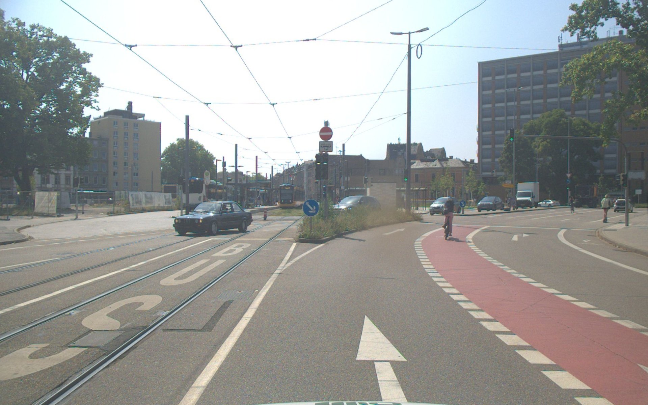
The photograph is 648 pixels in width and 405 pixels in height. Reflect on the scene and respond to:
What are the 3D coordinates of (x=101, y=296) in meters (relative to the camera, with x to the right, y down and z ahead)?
(-3.44, 1.40, 8.24)

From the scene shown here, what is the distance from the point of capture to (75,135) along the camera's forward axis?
68.4 m

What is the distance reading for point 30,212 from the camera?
45876mm

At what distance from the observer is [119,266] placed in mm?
11632

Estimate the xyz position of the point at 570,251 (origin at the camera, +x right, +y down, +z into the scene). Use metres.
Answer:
(7.57, 1.58, 17.11)

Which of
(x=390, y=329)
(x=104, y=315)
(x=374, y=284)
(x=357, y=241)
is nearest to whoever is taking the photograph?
(x=390, y=329)

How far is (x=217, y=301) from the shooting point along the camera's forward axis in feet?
25.5

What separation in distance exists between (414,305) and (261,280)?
10.6ft

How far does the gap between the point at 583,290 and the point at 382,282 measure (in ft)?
11.5

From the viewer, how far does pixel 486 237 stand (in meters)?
22.7

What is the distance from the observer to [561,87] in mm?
32040

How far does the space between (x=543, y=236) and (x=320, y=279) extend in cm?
1646

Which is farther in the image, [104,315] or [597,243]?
[597,243]

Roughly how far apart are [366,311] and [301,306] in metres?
0.90

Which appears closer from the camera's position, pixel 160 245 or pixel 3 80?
pixel 160 245

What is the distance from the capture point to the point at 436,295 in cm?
872

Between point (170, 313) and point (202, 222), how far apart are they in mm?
15650

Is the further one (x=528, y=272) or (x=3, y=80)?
(x=3, y=80)

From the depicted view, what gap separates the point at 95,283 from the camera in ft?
30.7

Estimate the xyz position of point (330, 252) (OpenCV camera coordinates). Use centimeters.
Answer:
(2, 144, 1536)

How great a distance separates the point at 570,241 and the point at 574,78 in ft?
39.8

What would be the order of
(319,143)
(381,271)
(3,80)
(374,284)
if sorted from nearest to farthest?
1. (374,284)
2. (381,271)
3. (319,143)
4. (3,80)

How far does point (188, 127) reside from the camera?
4080 centimetres
